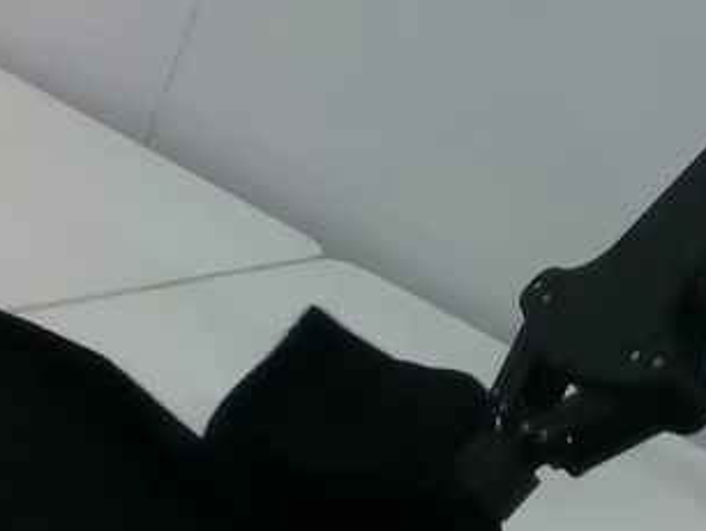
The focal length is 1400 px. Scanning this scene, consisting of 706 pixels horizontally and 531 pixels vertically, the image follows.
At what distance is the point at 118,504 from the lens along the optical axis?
19.70 inches

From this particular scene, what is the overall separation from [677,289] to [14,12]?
0.71m

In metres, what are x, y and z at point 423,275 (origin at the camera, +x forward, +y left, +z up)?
(0.929, -0.047, -0.007)

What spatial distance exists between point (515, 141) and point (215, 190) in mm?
208

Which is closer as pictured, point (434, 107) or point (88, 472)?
point (88, 472)

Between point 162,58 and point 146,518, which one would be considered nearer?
point 146,518

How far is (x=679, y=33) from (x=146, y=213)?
1.117 feet

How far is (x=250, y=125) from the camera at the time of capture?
3.172 feet

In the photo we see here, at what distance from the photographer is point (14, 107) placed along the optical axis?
94.3 cm

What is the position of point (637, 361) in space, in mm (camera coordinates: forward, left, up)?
(433, -88, -30)

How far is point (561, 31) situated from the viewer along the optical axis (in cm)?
87.6

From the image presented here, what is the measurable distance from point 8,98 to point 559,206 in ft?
1.25

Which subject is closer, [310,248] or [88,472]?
[88,472]

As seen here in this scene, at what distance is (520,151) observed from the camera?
2.936ft

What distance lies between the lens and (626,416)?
441mm

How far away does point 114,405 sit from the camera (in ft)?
1.86

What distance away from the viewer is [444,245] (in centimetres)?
92.2

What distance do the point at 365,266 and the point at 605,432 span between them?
0.50 metres

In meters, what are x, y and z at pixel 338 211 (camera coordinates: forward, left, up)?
(0.949, 0.010, 0.037)

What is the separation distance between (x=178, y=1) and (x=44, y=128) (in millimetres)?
132

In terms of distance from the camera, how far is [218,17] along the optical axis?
0.97 metres
